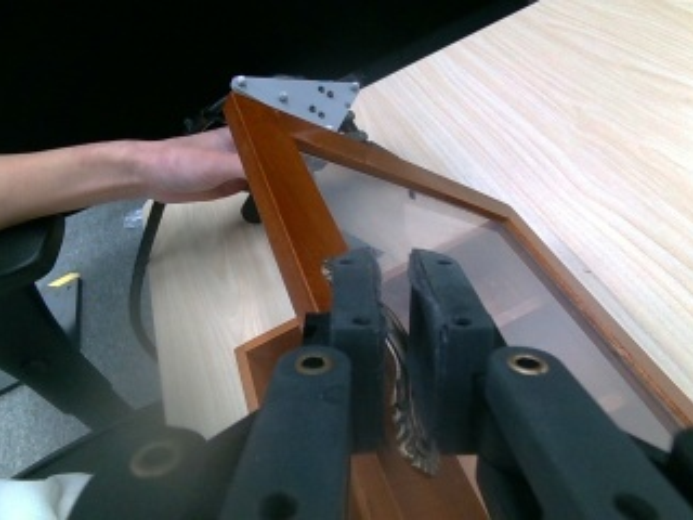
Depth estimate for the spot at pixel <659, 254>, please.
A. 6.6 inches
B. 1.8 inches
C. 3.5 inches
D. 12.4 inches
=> D
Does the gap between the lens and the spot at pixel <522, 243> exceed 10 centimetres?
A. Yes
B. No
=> A
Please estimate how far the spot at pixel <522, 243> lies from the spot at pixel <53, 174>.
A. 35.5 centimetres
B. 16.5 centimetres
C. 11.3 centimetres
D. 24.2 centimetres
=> A
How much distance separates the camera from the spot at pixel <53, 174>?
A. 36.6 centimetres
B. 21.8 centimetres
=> A
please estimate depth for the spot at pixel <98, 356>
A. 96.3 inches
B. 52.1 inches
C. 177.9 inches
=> B
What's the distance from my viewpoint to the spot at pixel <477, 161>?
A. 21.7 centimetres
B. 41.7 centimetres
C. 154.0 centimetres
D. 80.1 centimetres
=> B
